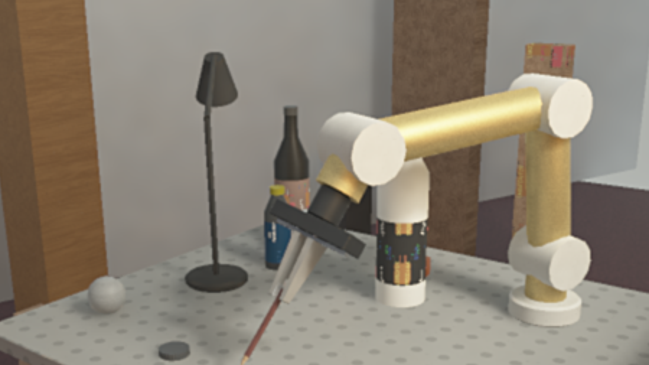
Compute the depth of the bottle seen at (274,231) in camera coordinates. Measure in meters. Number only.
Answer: 1.63
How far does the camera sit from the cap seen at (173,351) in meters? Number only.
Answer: 1.26
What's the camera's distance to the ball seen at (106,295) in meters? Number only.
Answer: 1.39
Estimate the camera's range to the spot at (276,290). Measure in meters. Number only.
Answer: 1.16
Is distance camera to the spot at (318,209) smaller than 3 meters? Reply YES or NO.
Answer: YES
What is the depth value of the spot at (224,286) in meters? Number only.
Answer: 1.53
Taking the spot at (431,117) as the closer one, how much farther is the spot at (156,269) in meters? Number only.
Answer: 0.44
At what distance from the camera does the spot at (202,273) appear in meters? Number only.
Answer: 1.58
